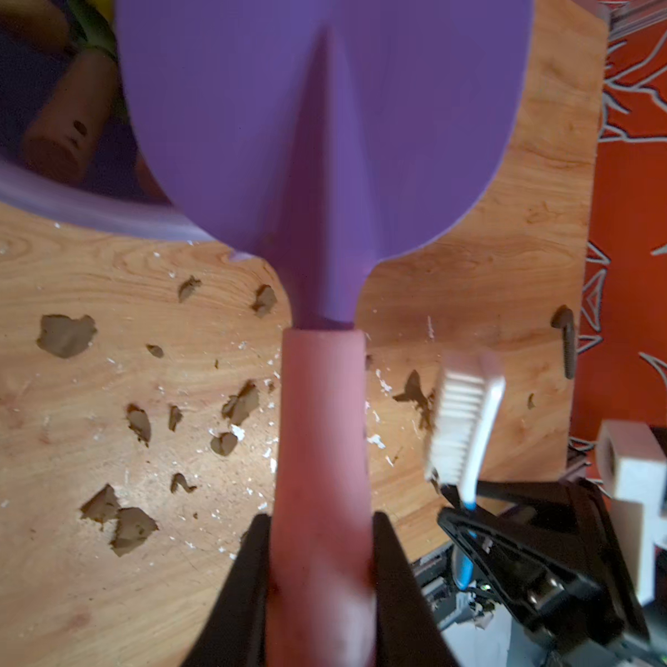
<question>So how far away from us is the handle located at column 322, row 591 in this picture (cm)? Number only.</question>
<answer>6.3</answer>
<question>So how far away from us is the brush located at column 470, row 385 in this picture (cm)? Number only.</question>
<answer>20.0</answer>
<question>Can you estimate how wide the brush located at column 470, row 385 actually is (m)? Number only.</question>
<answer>0.031</answer>
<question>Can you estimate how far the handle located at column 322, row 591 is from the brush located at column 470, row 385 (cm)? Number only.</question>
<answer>16.0</answer>
